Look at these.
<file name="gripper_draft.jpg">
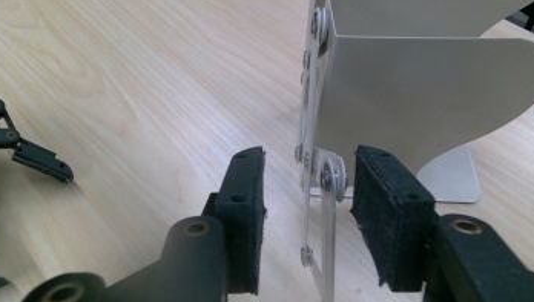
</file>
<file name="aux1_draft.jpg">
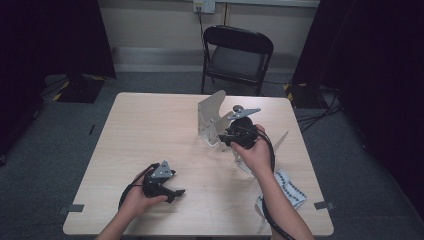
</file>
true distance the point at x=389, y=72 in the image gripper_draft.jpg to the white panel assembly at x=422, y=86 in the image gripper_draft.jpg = 0.7 in
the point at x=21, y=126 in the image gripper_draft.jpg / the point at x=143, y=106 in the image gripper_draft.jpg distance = 4.1 in
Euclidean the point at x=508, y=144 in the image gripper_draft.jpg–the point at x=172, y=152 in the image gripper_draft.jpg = 10.8 in
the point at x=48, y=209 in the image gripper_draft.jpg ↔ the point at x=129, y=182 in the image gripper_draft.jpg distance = 2.4 in
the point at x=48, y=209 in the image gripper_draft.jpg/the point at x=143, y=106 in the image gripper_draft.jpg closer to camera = the point at x=48, y=209 in the image gripper_draft.jpg
